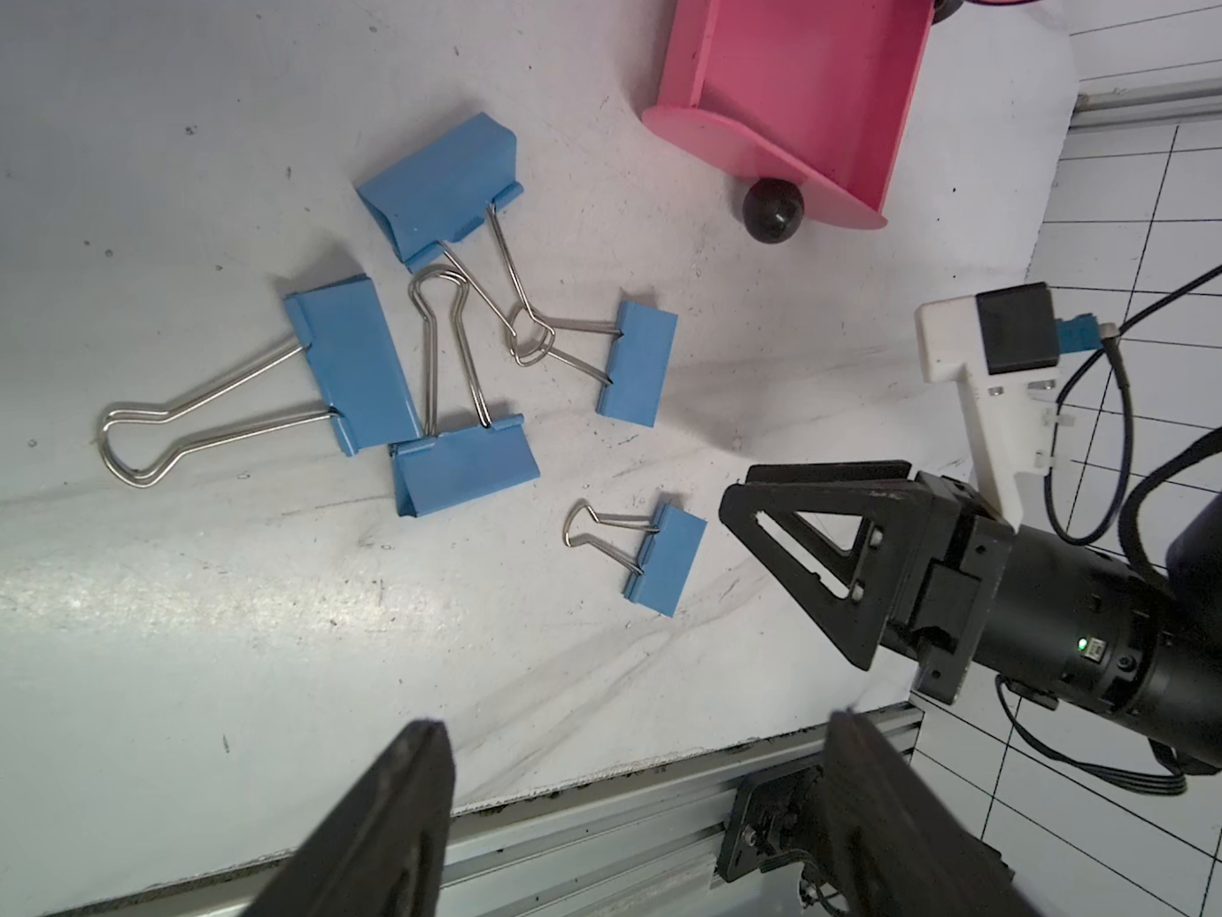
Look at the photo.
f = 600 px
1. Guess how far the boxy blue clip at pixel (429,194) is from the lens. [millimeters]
Roughly 190 millimeters from the viewpoint.
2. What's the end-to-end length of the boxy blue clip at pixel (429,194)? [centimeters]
Roughly 5.2 centimeters.
